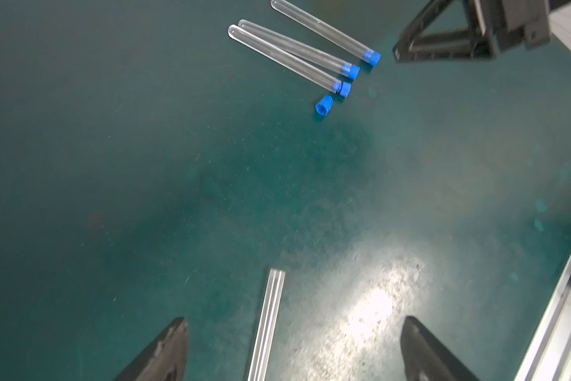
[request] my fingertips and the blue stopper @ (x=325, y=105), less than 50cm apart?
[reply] Yes
